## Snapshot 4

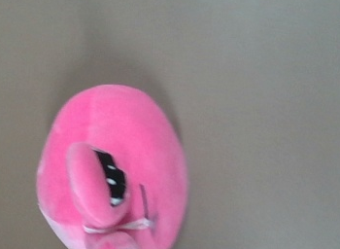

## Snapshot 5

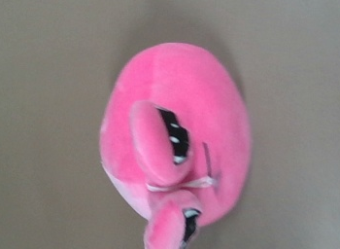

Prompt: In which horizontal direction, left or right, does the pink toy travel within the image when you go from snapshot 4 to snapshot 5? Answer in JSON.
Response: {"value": "right"}

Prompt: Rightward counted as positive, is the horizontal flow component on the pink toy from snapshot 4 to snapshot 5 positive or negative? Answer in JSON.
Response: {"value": "positive"}

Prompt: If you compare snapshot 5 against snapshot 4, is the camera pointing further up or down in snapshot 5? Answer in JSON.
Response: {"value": "down"}

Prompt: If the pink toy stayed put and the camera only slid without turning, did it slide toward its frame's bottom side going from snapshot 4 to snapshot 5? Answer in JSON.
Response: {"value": "yes"}

